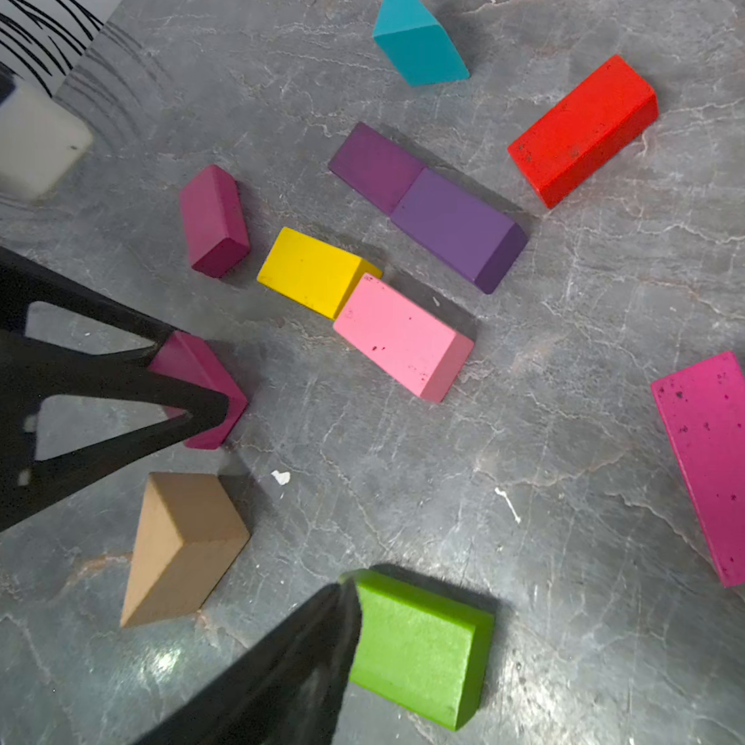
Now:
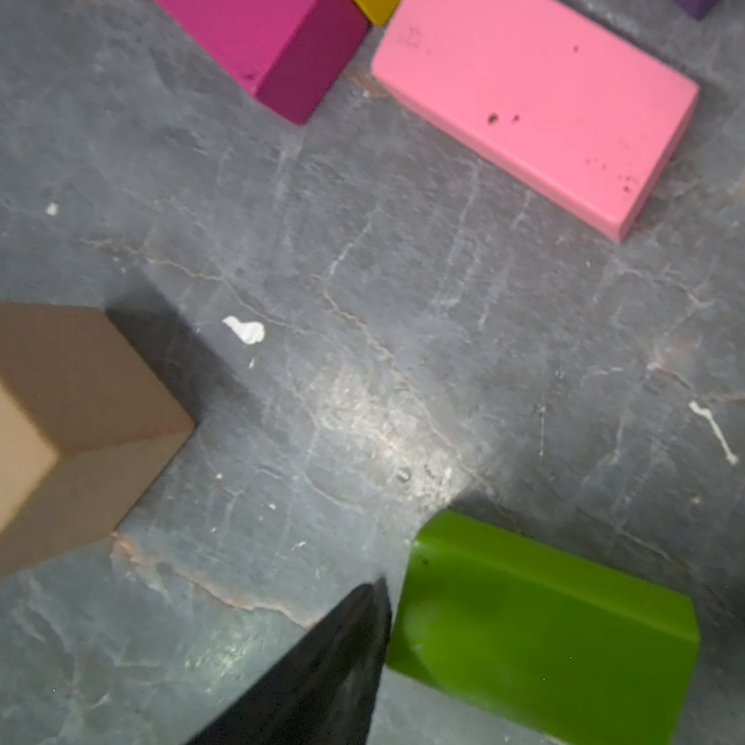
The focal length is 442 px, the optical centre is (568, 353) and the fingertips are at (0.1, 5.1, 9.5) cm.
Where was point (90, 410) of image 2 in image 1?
[201, 523]
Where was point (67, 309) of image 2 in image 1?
[201, 475]
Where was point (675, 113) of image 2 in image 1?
[446, 344]
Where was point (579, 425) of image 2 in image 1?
[439, 510]
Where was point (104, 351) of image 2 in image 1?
[213, 494]
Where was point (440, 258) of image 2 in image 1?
[375, 425]
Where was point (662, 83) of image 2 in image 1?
[441, 330]
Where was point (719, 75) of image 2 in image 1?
[501, 316]
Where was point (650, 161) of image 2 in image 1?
[433, 366]
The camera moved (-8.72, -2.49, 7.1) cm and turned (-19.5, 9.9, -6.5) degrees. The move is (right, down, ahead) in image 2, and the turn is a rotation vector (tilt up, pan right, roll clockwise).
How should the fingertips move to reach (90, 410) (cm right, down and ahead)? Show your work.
Same point in image 1: (201, 523)
Lens distortion: small, but non-square pixels can throw off triangulation
Depth ≈ 9.5 cm
Right of the camera = (x - centre x) × depth / focal length = (90 - 568) × 9.5 / 442 = -10.3 cm
Down from the camera = (y - centre y) × depth / focal length = (410 - 353) × 9.5 / 442 = 1.2 cm
Offset = (right, down, depth) - fingertips = (-10.3, 1.2, 9.5) - (0.1, 5.1, 9.5) = (-10.4, -3.9, 0.0) cm
Between the fingers? no
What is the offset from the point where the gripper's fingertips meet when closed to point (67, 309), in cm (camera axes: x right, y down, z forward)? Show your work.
Same point in image 1: (201, 475)
Lens distortion: small, but non-square pixels can throw off triangulation
Depth ≈ 10.8 cm
Right of the camera = (x - centre x) × depth / focal length = (67 - 568) × 10.8 / 442 = -12.2 cm
Down from the camera = (y - centre y) × depth / focal length = (309 - 353) × 10.8 / 442 = -1.1 cm
Offset = (right, down, depth) - fingertips = (-12.2, -1.1, 10.8) - (0.1, 5.1, 9.5) = (-12.3, -6.2, 1.3) cm
Between the fingers? no
